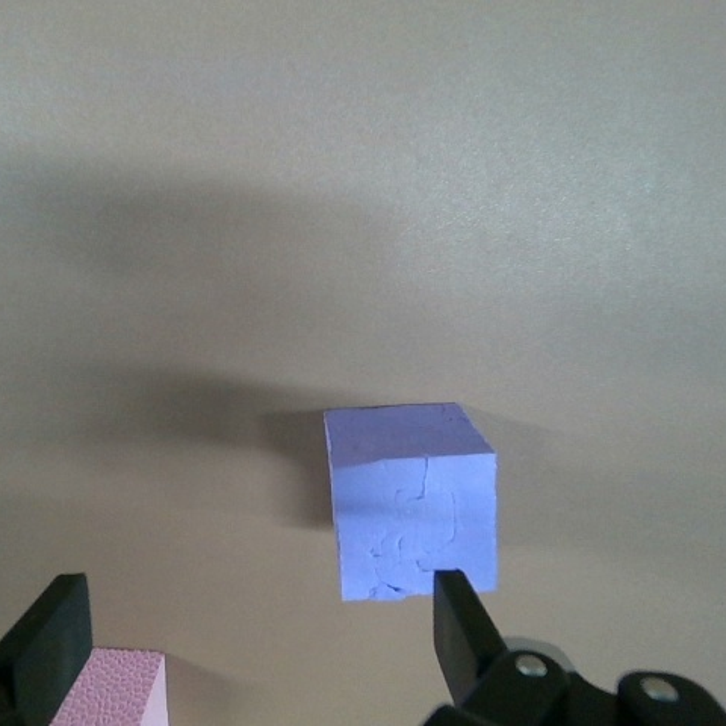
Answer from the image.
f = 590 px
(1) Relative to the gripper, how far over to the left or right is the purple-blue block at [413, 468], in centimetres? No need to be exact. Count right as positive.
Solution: 5
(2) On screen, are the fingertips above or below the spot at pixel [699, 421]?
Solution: Below
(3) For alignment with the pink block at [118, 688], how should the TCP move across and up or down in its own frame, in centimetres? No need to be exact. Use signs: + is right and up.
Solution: -8, -11
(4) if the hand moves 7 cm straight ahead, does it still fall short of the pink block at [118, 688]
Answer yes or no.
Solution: Yes
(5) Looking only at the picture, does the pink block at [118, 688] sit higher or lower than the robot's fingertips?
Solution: Lower
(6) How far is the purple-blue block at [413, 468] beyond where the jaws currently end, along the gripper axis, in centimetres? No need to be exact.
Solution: 5
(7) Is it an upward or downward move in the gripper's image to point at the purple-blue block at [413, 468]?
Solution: up
